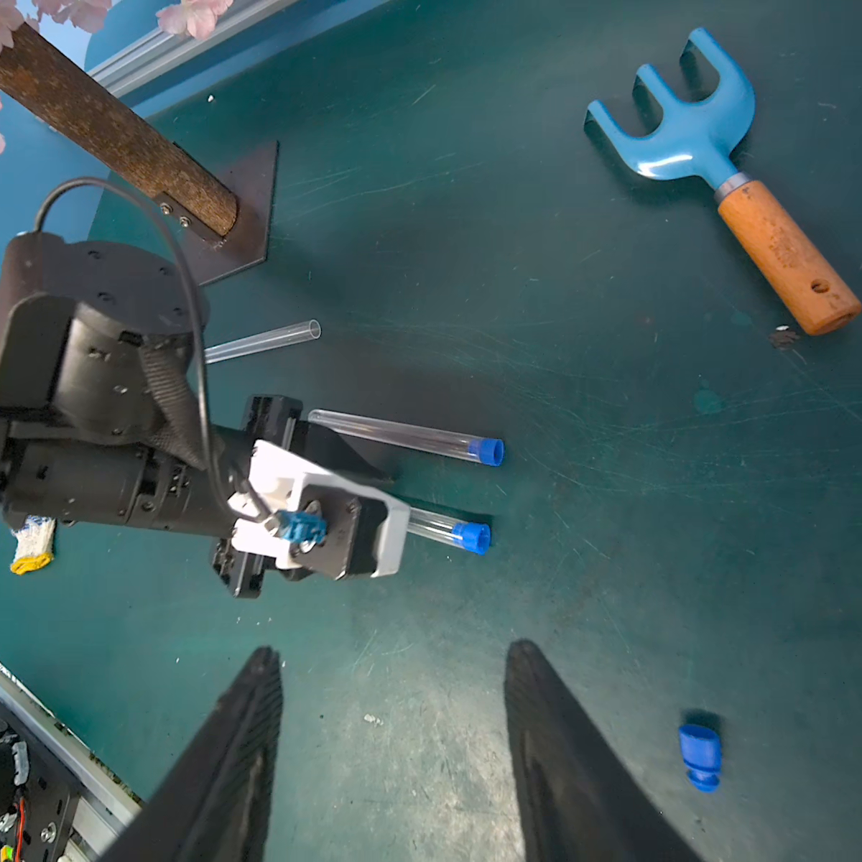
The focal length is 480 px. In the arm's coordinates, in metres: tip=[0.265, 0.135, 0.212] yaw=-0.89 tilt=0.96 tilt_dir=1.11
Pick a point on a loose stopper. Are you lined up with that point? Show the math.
Loose stopper: pixel (700, 755)
Going straight down, the gripper lands at: (577, 635)
Error right in the picture ≈ 0.046 m
Error up in the picture ≈ -0.043 m
Picture right, in the arm's axes = (cos(yaw), sin(yaw)) = (cos(-0.89), sin(-0.89)) = (0.629, -0.777)
Picture up, in the arm's axes = (-sin(yaw), cos(yaw)) = (0.777, 0.629)
Move = error right * picture right + error up * picture up = 0.046 * (0.629, -0.777) + (-0.043) * (0.777, 0.629) = (-0.004, -0.063) m
New position = tip + move = (0.265, 0.135) + (-0.004, -0.063) = (0.261, 0.072) m
Length of the move = sqrt((-0.004)^2 + (-0.063)^2) = 0.063 m
Lined up (within 0.02 m)? 0.063 >= 0.02, so no
